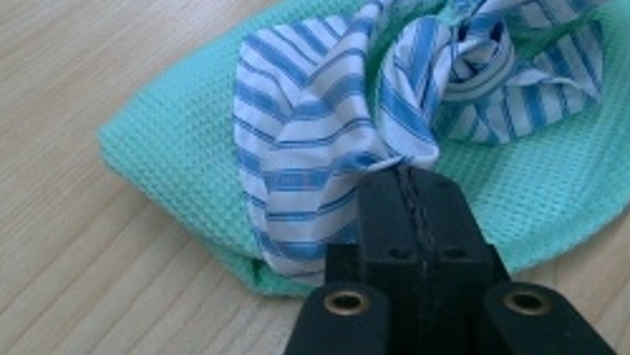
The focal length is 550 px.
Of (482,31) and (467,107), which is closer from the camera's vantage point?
(482,31)

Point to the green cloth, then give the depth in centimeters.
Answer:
(190, 139), 15.2 centimeters

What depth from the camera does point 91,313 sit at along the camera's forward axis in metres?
0.154

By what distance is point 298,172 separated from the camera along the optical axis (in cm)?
11.2

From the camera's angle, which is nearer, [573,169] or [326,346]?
[326,346]

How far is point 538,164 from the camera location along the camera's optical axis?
0.155m

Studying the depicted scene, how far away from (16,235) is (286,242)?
0.327 ft

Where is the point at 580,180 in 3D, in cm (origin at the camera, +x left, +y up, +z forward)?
(-7.5, -0.1, 15.0)

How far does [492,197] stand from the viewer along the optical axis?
15.0cm

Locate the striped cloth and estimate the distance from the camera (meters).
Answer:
(417, 89), 0.112 meters

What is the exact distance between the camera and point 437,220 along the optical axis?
0.281ft

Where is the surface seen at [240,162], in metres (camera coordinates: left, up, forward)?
(0.019, 0.004, 0.146)

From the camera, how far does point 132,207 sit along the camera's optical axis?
17.0 cm

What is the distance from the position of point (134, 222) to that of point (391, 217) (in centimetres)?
10.3

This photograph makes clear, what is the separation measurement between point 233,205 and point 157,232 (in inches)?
1.28

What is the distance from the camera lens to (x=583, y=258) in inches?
5.60

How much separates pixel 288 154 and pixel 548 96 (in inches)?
3.43

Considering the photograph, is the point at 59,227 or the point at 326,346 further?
the point at 59,227

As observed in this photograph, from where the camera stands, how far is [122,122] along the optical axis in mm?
154
